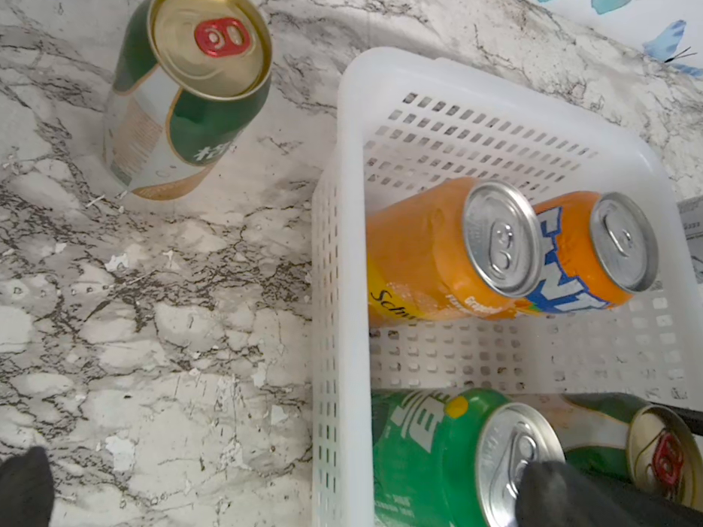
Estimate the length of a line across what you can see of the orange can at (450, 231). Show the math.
True size ≈ 6.1 cm
Endpoints: (447, 181), (457, 317)
Size in the image = sqrt((457 - 447)^2 + (317 - 181)^2) = 136 px
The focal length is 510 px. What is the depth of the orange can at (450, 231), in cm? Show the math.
Distance = focal length * true size / size in the image = 510 * 6.1 / 136 = 22.9 cm
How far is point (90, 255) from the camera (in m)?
0.270
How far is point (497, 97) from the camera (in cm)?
29.3
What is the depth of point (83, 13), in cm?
30.7
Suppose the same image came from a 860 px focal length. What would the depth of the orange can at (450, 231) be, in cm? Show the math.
Distance = focal length * true size / size in the image = 860 * 6.1 / 136 = 38.6 cm
